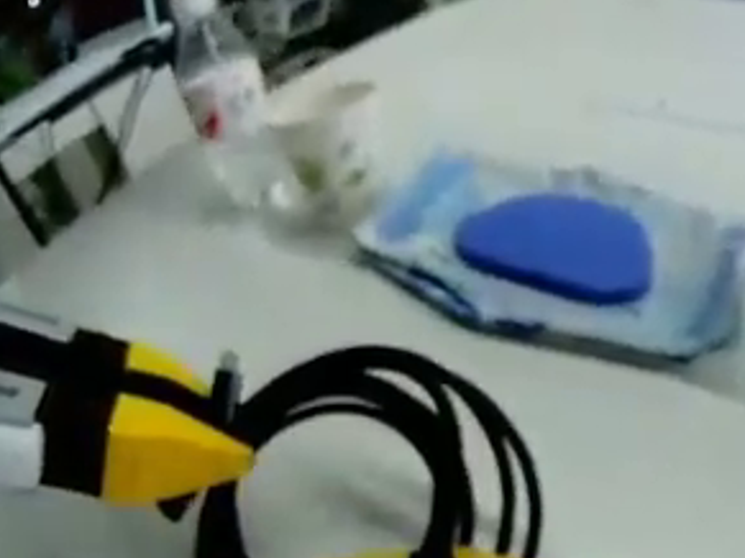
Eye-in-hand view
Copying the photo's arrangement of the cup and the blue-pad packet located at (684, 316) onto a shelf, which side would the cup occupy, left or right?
Left
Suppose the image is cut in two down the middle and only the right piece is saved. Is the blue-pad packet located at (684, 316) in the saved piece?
Yes
